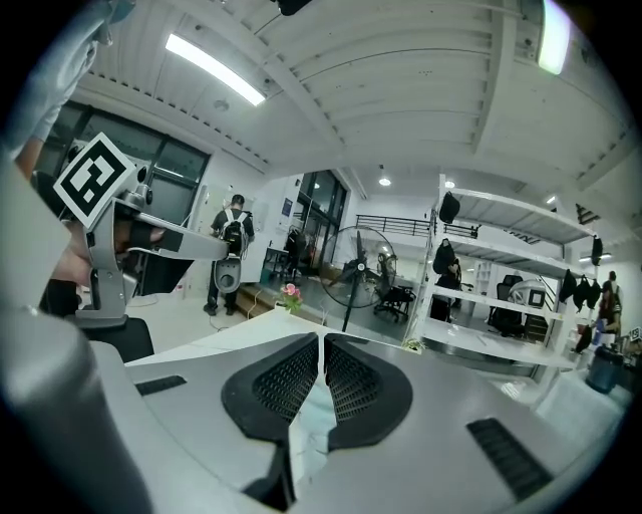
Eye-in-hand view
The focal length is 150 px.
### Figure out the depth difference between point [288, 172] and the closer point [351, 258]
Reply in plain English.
Roughly 1.40m.

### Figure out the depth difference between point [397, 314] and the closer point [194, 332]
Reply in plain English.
Roughly 1.09m.

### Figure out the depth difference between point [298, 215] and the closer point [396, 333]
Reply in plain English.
Roughly 2.83m.

